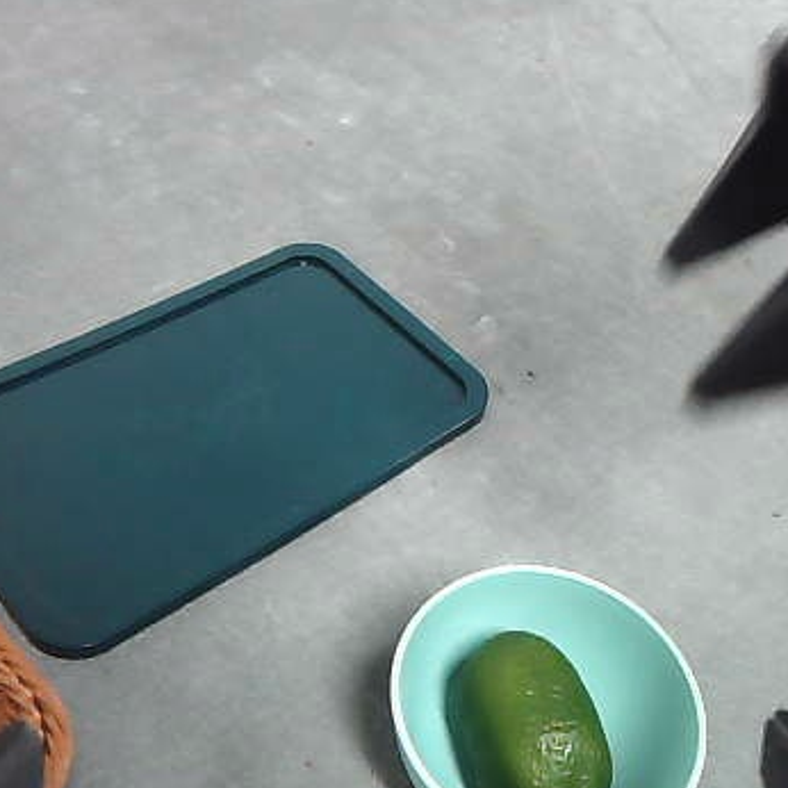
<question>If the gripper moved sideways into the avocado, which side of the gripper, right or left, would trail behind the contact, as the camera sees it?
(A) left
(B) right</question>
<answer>(A)</answer>
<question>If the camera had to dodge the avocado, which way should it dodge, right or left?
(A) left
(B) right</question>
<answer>(A)</answer>
